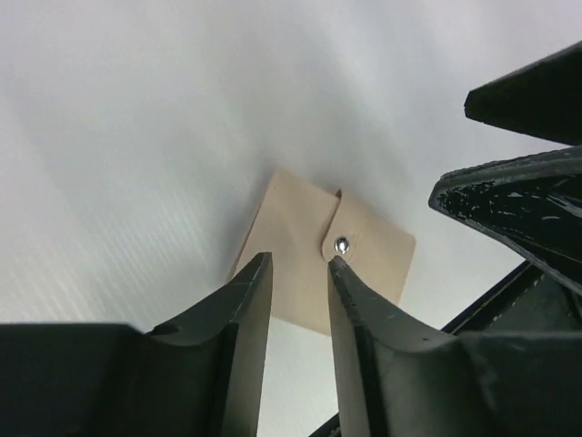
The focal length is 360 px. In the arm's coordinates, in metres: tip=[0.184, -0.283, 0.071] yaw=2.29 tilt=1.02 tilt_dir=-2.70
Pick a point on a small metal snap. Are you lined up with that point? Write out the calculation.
Small metal snap: at (342, 245)
Spot straight below the gripper: (255, 260)
Offset right in the picture ~ 0.046 m
Offset up in the picture ~ 0.009 m
Picture right, in the arm's axes = (cos(yaw), sin(yaw)) = (cos(2.29), sin(2.29)) = (-0.659, 0.752)
Picture up, in the arm's axes = (-sin(yaw), cos(yaw)) = (-0.752, -0.659)
Move = offset right * picture right + offset up * picture up = 0.046 * (-0.659, 0.752) + 0.009 * (-0.752, -0.659) = (-0.037, 0.029) m
New position = tip + move = (0.184, -0.283) + (-0.037, 0.029) = (0.147, -0.254) m
Length of the move = sqrt((-0.037)**2 + 0.029**2) = 0.047 m
Lined up (within 0.02 m)? 0.047 >= 0.02, so no
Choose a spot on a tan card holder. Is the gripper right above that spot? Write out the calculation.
Tan card holder: at (307, 225)
Spot straight below the gripper: (255, 260)
Offset right in the picture ~ 0.026 m
Offset up in the picture ~ 0.020 m
Picture right, in the arm's axes = (cos(yaw), sin(yaw)) = (cos(2.29), sin(2.29)) = (-0.659, 0.752)
Picture up, in the arm's axes = (-sin(yaw), cos(yaw)) = (-0.752, -0.659)
Move = offset right * picture right + offset up * picture up = 0.026 * (-0.659, 0.752) + 0.020 * (-0.752, -0.659) = (-0.032, 0.006) m
New position = tip + move = (0.184, -0.283) + (-0.032, 0.006) = (0.152, -0.277) m
Length of the move = sqrt((-0.032)**2 + 0.006**2) = 0.033 m
Lined up (within 0.02 m)? 0.033 >= 0.02, so no
